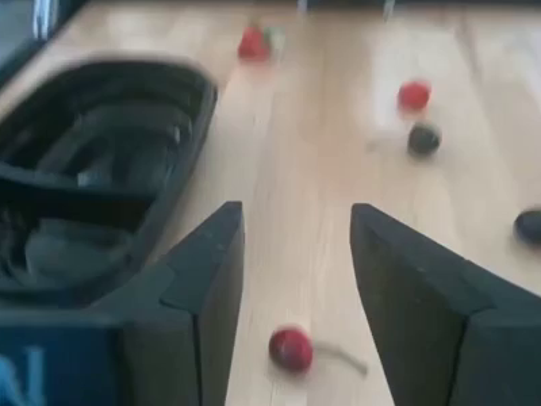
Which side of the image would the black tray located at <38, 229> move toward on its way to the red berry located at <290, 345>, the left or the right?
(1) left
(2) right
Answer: 2
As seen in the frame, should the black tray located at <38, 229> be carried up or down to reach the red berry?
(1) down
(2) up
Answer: 1
